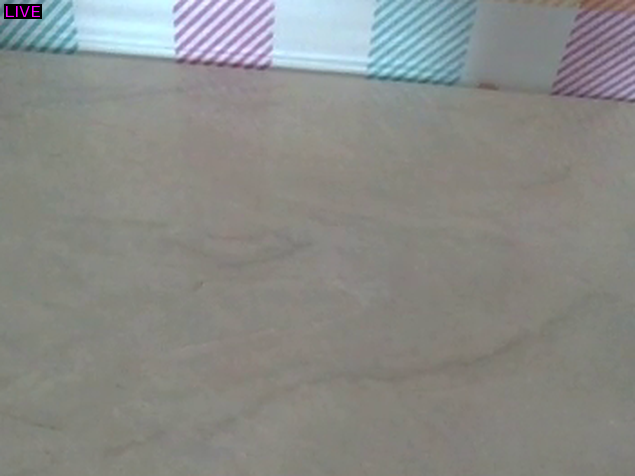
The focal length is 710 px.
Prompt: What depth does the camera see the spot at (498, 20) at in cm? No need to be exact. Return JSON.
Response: {"value_cm": 65}

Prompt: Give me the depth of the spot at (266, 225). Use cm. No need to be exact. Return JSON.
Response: {"value_cm": 50}

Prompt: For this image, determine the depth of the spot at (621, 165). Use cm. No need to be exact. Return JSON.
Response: {"value_cm": 60}

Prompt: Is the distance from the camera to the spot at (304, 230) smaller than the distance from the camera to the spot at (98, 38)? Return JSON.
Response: {"value": true}

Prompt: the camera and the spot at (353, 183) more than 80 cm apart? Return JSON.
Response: {"value": false}

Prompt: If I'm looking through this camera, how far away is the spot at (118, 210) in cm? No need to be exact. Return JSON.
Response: {"value_cm": 50}

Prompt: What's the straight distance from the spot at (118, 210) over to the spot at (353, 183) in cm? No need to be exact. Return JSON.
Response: {"value_cm": 17}

